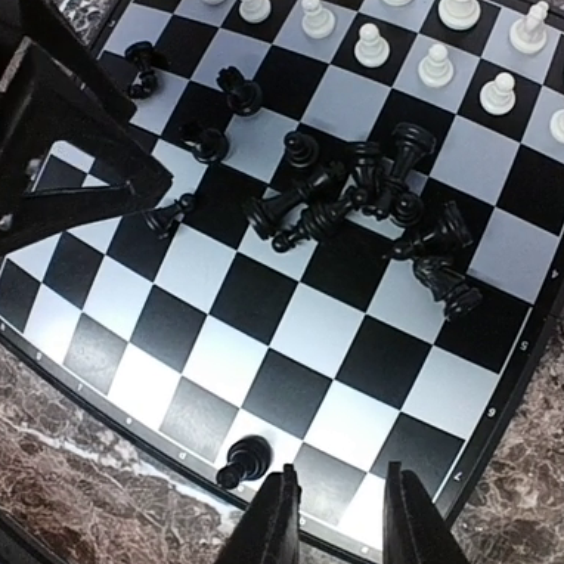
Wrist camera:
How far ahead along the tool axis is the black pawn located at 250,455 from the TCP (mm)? 80 mm
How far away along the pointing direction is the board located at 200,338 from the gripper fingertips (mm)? 116 mm
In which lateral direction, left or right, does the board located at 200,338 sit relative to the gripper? left
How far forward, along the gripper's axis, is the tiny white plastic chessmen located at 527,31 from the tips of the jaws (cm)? 15.5 cm
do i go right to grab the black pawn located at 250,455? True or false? false
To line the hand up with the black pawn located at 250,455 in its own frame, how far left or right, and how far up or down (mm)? 39 mm left, then 86 mm down
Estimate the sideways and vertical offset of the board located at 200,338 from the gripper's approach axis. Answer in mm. 64 mm left, then 50 mm down
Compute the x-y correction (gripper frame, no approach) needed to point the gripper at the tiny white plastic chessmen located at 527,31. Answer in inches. 3.2 in right, then 3.2 in up
